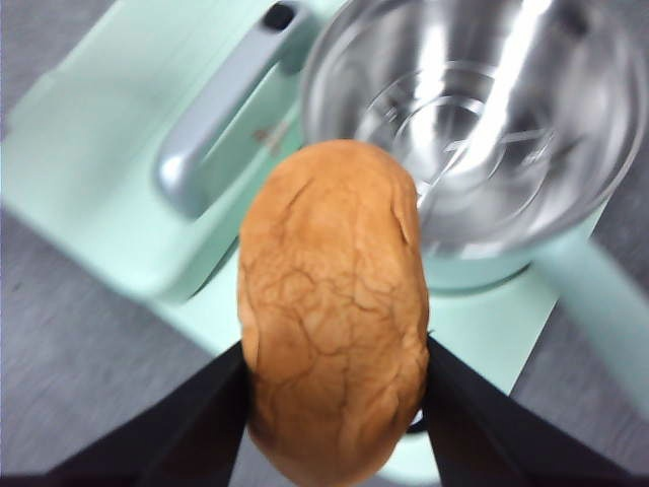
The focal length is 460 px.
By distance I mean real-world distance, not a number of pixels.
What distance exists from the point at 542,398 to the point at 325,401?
25.1 cm

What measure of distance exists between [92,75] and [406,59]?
0.21 meters

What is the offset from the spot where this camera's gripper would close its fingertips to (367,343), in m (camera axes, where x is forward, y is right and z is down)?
(-0.021, 0.007, -0.007)

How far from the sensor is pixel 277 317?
10.5 centimetres

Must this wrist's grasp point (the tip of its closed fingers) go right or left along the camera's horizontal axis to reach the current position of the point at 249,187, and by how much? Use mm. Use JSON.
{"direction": "left", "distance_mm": 51}

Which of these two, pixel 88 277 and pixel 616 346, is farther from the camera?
pixel 88 277

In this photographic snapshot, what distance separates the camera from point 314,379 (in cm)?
10.1

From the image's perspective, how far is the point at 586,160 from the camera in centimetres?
21.9

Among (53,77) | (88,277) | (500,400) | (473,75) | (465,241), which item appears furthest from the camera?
(88,277)

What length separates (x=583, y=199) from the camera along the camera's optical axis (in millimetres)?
199

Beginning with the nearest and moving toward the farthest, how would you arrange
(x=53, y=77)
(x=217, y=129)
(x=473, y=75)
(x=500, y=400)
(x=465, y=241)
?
1. (x=500, y=400)
2. (x=465, y=241)
3. (x=217, y=129)
4. (x=473, y=75)
5. (x=53, y=77)

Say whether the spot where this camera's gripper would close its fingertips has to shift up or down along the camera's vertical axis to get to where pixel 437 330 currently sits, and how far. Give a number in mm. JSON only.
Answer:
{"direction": "down", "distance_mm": 22}

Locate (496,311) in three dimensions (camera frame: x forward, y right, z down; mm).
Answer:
(265, 95, 41)

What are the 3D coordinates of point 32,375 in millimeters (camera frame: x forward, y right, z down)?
(340, -222, 100)

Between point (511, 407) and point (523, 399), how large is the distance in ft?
0.81

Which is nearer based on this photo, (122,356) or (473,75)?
(473,75)

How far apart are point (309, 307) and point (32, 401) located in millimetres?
330

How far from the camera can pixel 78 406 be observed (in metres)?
0.33

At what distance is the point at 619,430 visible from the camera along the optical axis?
28.8cm

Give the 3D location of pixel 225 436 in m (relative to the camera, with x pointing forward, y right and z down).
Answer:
(0.098, -0.023, 0.042)

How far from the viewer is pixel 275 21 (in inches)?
9.97

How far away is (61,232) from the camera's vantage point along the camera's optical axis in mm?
276

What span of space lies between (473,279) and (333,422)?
0.16 metres

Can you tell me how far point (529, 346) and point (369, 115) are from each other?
0.16 metres

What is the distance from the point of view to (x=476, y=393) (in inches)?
3.49

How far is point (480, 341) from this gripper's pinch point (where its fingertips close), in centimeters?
16.4
